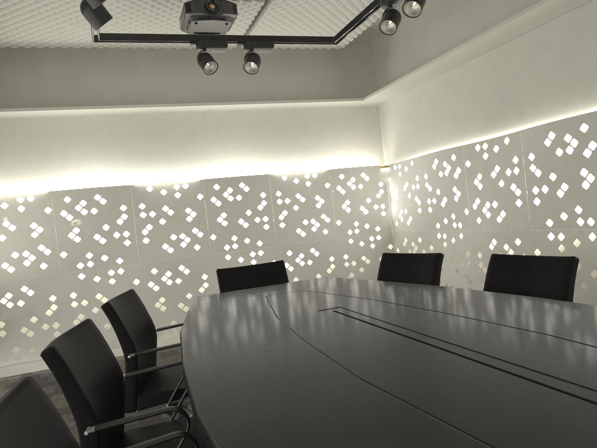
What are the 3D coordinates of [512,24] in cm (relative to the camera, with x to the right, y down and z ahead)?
(129, -120, 312)

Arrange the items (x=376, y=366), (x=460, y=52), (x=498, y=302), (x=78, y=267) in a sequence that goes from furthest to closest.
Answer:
(x=78, y=267) → (x=460, y=52) → (x=498, y=302) → (x=376, y=366)

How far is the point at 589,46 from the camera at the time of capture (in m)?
2.91

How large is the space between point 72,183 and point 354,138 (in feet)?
8.54

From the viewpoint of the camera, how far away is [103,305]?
2037 millimetres

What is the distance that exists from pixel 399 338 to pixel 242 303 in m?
1.01

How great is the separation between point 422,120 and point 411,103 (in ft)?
0.76

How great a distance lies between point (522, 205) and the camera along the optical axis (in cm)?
341

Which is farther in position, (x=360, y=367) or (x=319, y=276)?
(x=319, y=276)

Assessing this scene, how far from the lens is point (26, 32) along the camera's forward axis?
362cm

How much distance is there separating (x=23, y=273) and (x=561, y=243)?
3.81m

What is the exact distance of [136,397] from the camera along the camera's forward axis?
2.06m

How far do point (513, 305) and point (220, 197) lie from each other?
3.18 m

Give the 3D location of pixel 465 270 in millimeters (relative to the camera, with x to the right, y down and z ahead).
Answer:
(1309, 363, 4051)

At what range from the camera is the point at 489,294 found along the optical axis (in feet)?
6.21

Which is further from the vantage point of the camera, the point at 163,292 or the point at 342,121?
the point at 342,121

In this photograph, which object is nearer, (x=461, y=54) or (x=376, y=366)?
(x=376, y=366)

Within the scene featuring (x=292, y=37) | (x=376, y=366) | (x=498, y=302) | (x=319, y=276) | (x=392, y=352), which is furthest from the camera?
(x=319, y=276)

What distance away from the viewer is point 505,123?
3573mm

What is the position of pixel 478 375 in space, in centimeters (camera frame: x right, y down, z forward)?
(37, 31, 105)

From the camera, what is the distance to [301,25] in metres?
4.07

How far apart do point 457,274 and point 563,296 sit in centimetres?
227

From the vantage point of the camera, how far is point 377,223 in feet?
16.5
